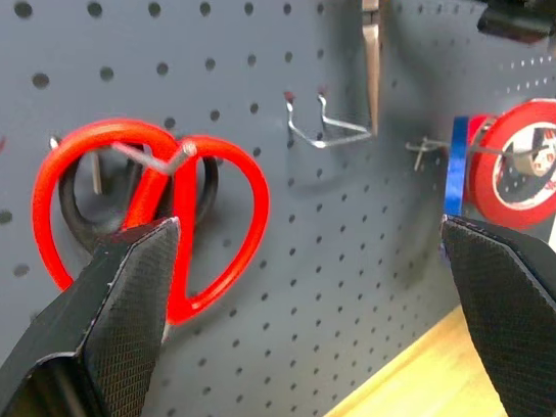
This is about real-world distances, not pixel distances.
- measured distance the spot at pixel (160, 77) to the spot at pixel (331, 305): 23 centimeters
- the spot at pixel (158, 391) camera distance: 26 centimeters
- the spot at pixel (341, 25) depth (from camera): 26 centimeters
- the spot at pixel (160, 77) observed depth: 20 centimeters
- closer to camera (the spot at pixel (212, 26) vs the spot at pixel (272, 127)): the spot at pixel (212, 26)
- range to the spot at pixel (331, 305): 35 centimeters
